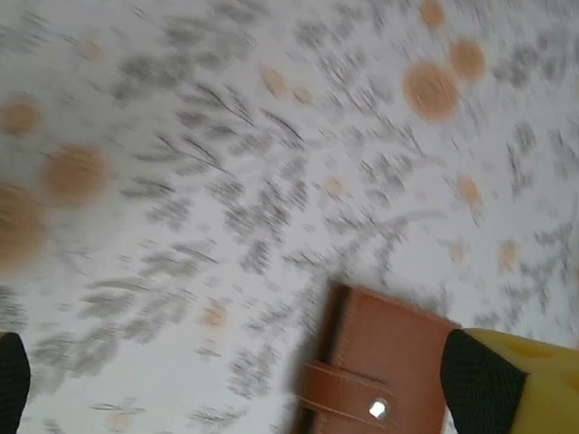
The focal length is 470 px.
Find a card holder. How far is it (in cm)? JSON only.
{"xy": [370, 414], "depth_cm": 22.2}
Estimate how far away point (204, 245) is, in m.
0.24
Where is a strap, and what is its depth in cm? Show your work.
Position in the image: (333, 391)
Edges: (302, 383), (395, 406)
Size in the image = sqrt((395 - 302)^2 + (406 - 383)^2) = 96 px
Physical size: about 4.6 cm
Depth = focal length * physical size / size in the image = 470 * 4.6 / 96 = 22.5 cm
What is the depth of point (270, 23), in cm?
27.1
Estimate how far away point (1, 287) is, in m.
0.21
